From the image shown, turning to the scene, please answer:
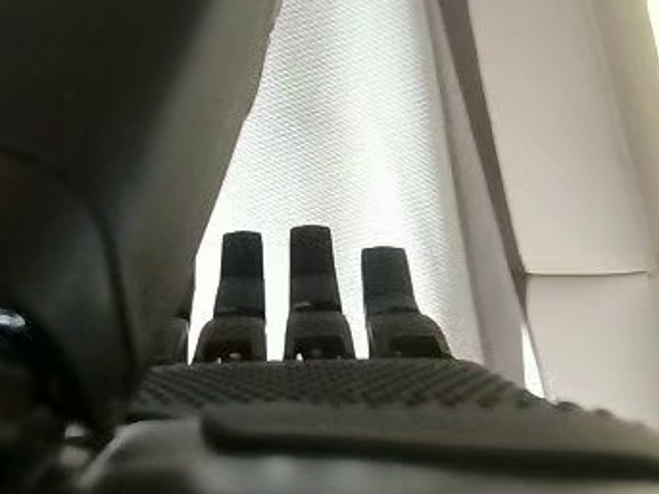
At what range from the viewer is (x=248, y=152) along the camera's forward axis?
378 mm

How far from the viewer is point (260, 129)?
37.3 centimetres

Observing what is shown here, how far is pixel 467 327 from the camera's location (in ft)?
1.489

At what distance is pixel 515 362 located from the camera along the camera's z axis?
50.9cm

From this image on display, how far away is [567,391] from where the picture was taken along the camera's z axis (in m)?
0.524
